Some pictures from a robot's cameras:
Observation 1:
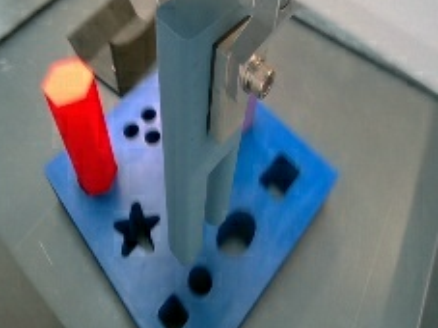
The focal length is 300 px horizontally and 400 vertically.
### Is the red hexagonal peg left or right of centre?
left

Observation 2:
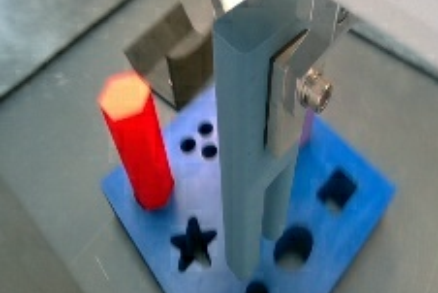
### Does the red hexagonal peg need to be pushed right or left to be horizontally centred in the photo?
right

